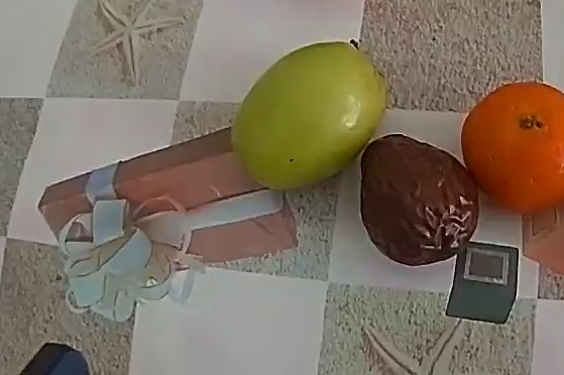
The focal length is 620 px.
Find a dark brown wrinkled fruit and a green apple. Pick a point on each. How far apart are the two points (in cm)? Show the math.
Dark brown wrinkled fruit: pixel (419, 197), depth ≈ 16.5 cm
Green apple: pixel (318, 101), depth ≈ 17.7 cm
Offset in the image plane ≈ 3.8 cm
Depth offset = 17.7 − 16.5 = 1.2 cm
Straight-line distance = √(offset in the image plane² + depth offset²) = √(3.8² + 1.2²) = 4.0 cm
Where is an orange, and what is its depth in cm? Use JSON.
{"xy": [525, 137], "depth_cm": 16.6}
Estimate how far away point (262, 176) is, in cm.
18.5
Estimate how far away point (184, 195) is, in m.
0.211
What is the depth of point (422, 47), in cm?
21.5
